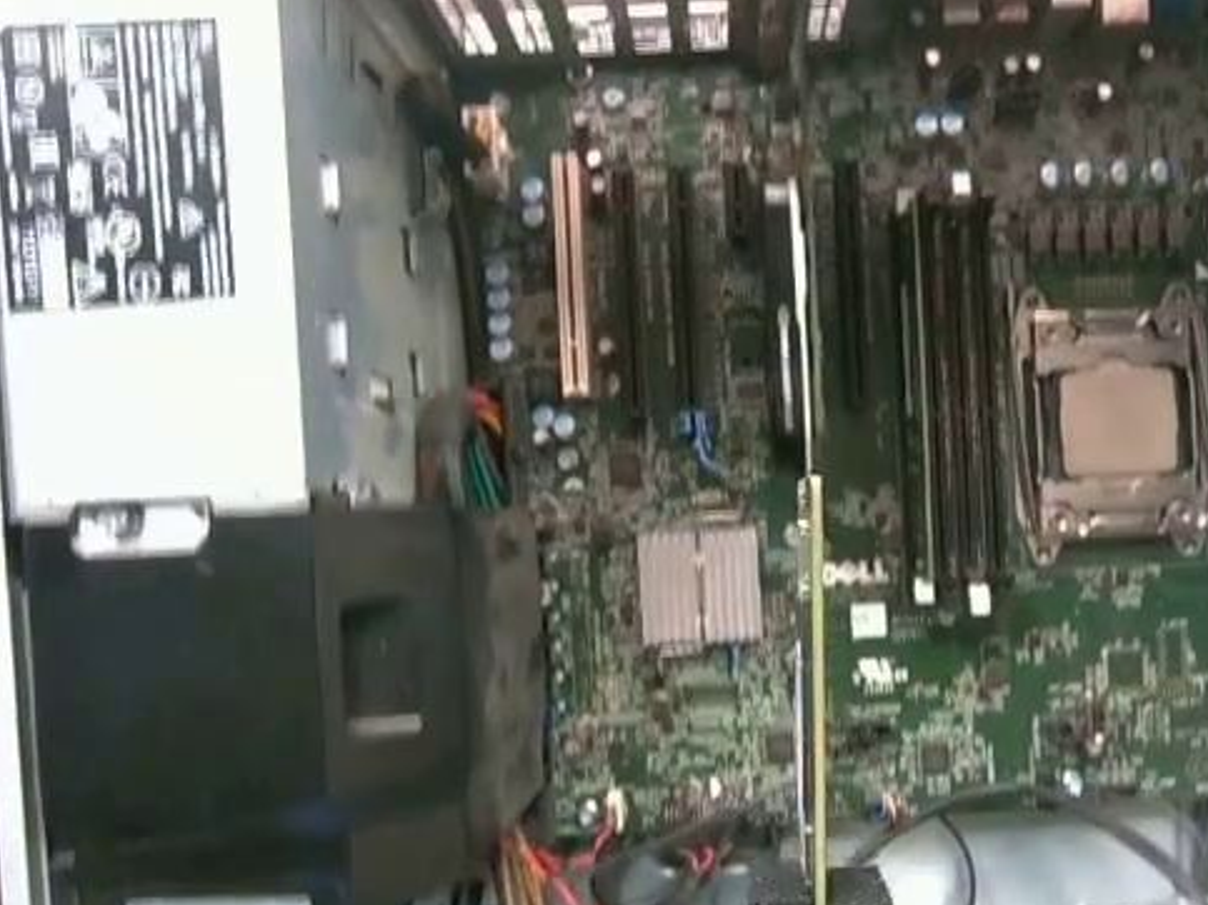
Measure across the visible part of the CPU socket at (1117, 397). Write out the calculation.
Actual size ≈ 8.4 cm
Edges: (1114, 310), (1122, 538)
Size in the image = √((1122 - 1114)² + (538 - 310)²) = 228 px
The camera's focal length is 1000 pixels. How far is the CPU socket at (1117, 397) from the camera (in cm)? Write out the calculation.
Depth = focal length · actual size / size in the image = 1000 · 8.4 / 228 = 36.8 cm
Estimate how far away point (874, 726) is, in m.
0.369
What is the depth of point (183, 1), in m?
0.218
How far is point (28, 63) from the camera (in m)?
0.217
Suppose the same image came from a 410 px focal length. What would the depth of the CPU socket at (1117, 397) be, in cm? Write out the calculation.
Depth = focal length · actual size / size in the image = 410 · 8.4 / 228 = 15.1 cm
